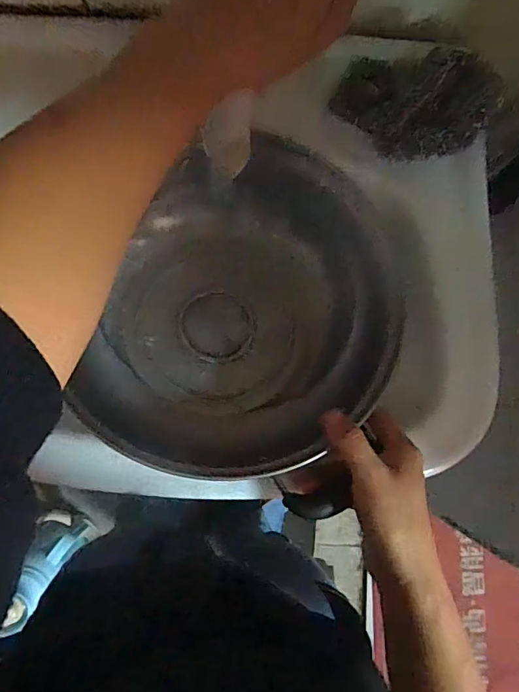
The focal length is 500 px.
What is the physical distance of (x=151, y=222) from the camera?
429 millimetres

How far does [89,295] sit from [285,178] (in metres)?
0.28

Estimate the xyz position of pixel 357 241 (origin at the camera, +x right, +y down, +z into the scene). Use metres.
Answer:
(0.081, -0.088, 0.424)

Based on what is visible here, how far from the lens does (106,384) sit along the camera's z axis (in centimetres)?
39.5

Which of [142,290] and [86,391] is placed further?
[142,290]

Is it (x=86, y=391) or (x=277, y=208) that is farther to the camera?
(x=277, y=208)

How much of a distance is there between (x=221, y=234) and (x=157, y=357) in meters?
0.12

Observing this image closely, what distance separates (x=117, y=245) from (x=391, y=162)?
27.8 cm

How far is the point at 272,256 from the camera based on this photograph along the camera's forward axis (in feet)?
1.44

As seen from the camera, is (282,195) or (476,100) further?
(282,195)

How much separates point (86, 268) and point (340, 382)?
279 mm

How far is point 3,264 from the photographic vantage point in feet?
0.49

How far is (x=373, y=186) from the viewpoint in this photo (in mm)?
410

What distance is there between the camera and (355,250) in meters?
0.42

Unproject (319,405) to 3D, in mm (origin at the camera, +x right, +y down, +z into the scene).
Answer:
(50, 50, 421)

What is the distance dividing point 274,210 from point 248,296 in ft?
0.25

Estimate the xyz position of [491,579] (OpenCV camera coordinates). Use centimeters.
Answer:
(55.7, 56.1, 121.4)

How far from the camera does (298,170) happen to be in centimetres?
42.2

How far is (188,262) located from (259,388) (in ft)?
0.41

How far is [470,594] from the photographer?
1.22m

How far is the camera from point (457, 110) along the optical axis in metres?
0.38
